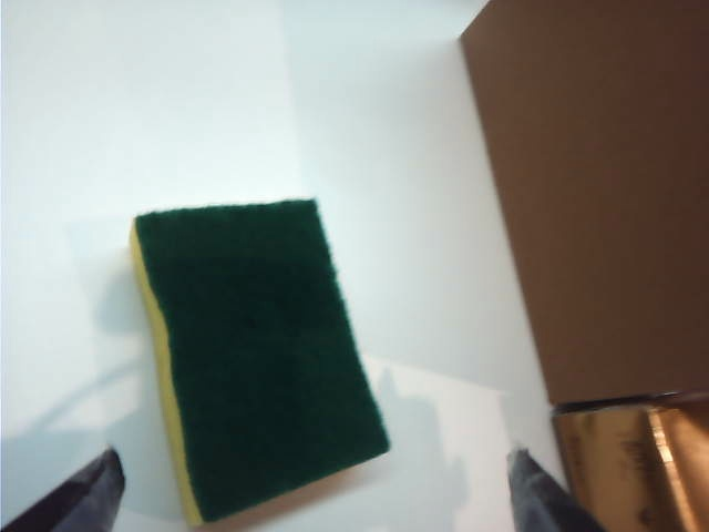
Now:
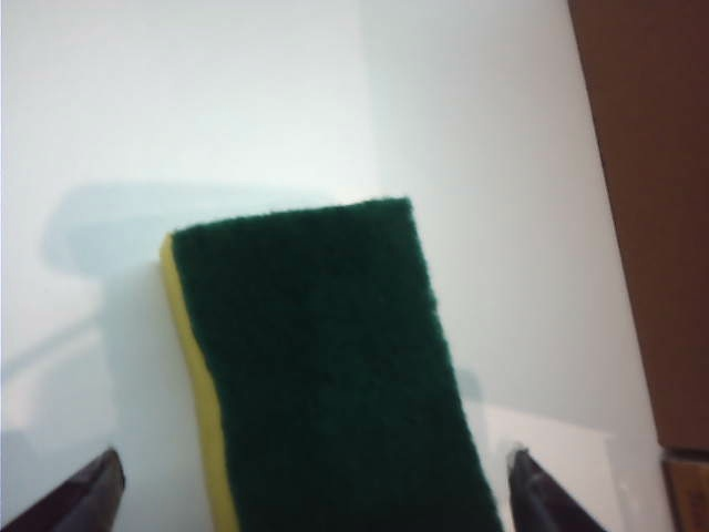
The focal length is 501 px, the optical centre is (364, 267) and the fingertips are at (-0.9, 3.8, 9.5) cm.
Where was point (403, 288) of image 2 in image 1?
[310, 262]
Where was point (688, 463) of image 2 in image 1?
[569, 414]
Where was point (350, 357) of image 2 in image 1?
[268, 308]
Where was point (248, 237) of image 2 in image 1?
[191, 222]
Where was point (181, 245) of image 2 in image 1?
[141, 225]
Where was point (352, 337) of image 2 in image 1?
[270, 294]
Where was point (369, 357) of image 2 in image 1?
[283, 309]
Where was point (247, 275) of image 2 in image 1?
[189, 247]
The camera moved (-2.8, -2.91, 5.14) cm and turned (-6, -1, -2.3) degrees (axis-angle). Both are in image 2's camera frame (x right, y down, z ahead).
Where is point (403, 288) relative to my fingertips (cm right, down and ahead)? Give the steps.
Match in image 1: (310, 262)
Lens distortion: small
Without the rotation = (310, 262) rotated by (6, 1, 2.3) degrees = (320, 207)
Parallax in x = 320 - 403 = -83 px
Pixels from centre = 320 - 364 = -44 px
Depth = (focal length × move right - pixels from centre × move ahead) / parallax = (501 × (-2.8) - (-44) × 5.14) / (-83) = (-1402.8 - (-226.16)) / (-83) = -1176.64 / (-83) = 14.2 cm
Right of the camera = (x - centre x) × depth / focal length = (403 - 364) × 14.2 / 501 = 1.1 cm
Down from the camera = (y - centre y) × depth / focal length = (288 - 267) × 14.2 / 501 = 0.6 cm
Offset = (right, down, depth) - fingertips = (1.1, 0.6, 14.2) - (-0.9, 3.8, 9.5) = (2.0, -3.2, 4.7) cm
Would the fingertips close on that exact spot? no
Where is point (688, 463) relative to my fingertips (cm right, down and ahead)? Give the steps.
Match in image 1: (569, 414)
Lens distortion: small
Without the rotation = (569, 414) rotated by (6, 1, 2.3) degrees = (569, 367)
Parallax in x = 569 - 688 = -119 px
Pixels from centre = 569 - 364 = 205 px
Depth = (focal length × move right - pixels from centre × move ahead) / parallax = (501 × (-2.8) - 205 × 5.14) / (-119) = (-1402.8 - 1053.7) / (-119) = -2456.5 / (-119) = 20.6 cm
Right of the camera = (x - centre x) × depth / focal length = (688 - 364) × 20.6 / 501 = 13.3 cm
Down from the camera = (y - centre y) × depth / focal length = (463 - 267) × 20.6 / 501 = 8.1 cm
Offset = (right, down, depth) - fingertips = (13.3, 8.1, 20.6) - (-0.9, 3.8, 9.5) = (14.2, 4.3, 11.1) cm
Would the fingertips close on that exact spot? no
